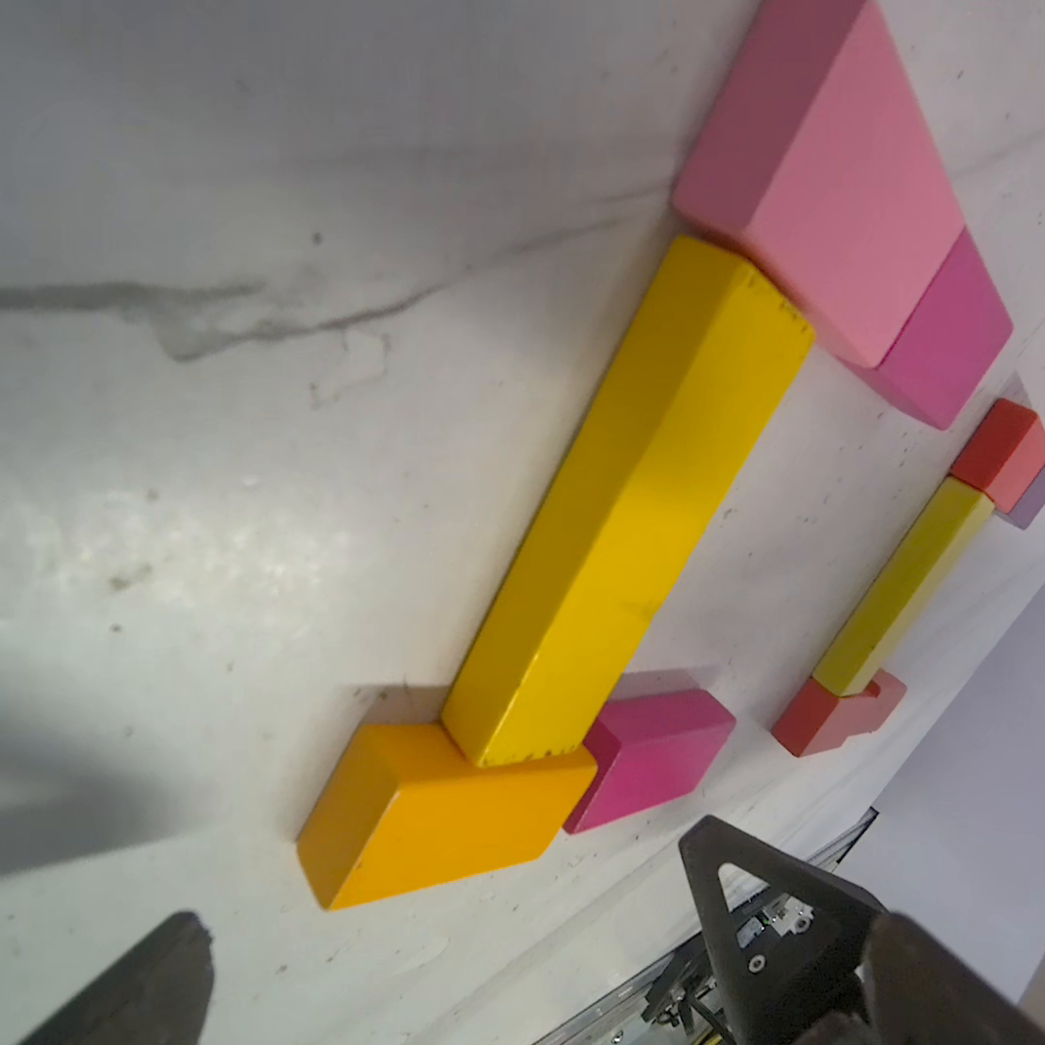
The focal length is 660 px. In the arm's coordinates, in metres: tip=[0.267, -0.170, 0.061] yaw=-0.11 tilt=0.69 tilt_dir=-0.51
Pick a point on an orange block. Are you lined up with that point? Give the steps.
Orange block: at (420, 819)
Spot straight below the gripper: (429, 777)
Offset right in the picture ~ -0.004 m
Offset up in the picture ~ -0.009 m
Picture right, in the arm's axes = (cos(yaw), sin(yaw)) = (cos(-0.11), sin(-0.11)) = (0.994, -0.110)
Picture up, in the arm's axes = (-sin(yaw), cos(yaw)) = (0.110, 0.994)
Move = offset right * picture right + offset up * picture up = -0.004 * (0.994, -0.110) + (-0.009) * (0.110, 0.994) = (-0.005, -0.009) m
New position = tip + move = (0.267, -0.170) + (-0.005, -0.009) = (0.262, -0.179) m
Distance to move = sqrt((-0.005)**2 + (-0.009)**2) = 0.010 m
Lined up (within 0.02 m)? 0.010 < 0.02, so yes
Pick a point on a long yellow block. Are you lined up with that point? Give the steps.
Long yellow block: at (713, 348)
Spot straight below the gripper: (429, 777)
Offset right in the picture ~ 0.053 m
Offset up in the picture ~ 0.060 m
Picture right, in the arm's axes = (cos(yaw), sin(yaw)) = (cos(-0.11), sin(-0.11)) = (0.994, -0.110)
Picture up, in the arm's axes = (-sin(yaw), cos(yaw)) = (0.110, 0.994)
Move = offset right * picture right + offset up * picture up = 0.053 * (0.994, -0.110) + 0.060 * (0.110, 0.994) = (0.059, 0.054) m
New position = tip + move = (0.267, -0.170) + (0.059, 0.054) = (0.326, -0.116) m
Distance to move = sqrt(0.059**2 + 0.054**2) = 0.080 m
Lined up (within 0.02 m)? 0.080 >= 0.02, so no
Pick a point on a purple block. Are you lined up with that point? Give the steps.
Purple block: at (654, 742)
Spot straight below the gripper: (429, 777)
Offset right in the picture ~ 0.059 m
Offset up in the picture ~ -0.039 m, ignoring height (the point only appears above the landing spot because of the viewpoint)
Picture right, in the arm's axes = (cos(yaw), sin(yaw)) = (cos(-0.11), sin(-0.11)) = (0.994, -0.110)
Picture up, in the arm's axes = (-sin(yaw), cos(yaw)) = (0.110, 0.994)
Move = offset right * picture right + offset up * picture up = 0.059 * (0.994, -0.110) + (-0.039) * (0.110, 0.994) = (0.054, -0.045) m
New position = tip + move = (0.267, -0.170) + (0.054, -0.045) = (0.321, -0.215) m
Distance to move = sqrt(0.054**2 + (-0.045)**2) = 0.070 m
Lined up (within 0.02 m)? 0.070 >= 0.02, so no
